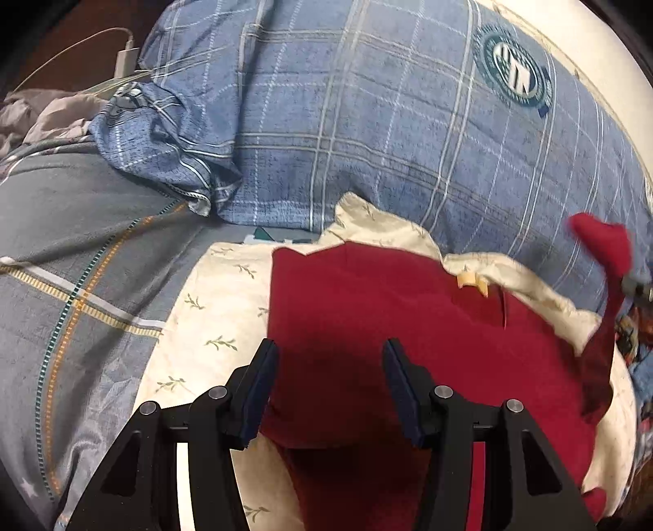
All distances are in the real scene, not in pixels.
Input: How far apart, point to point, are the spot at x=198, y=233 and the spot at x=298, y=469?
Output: 26.1 cm
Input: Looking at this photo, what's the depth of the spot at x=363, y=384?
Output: 14.0 cm
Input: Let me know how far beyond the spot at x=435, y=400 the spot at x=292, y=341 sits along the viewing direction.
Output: 8.7 cm
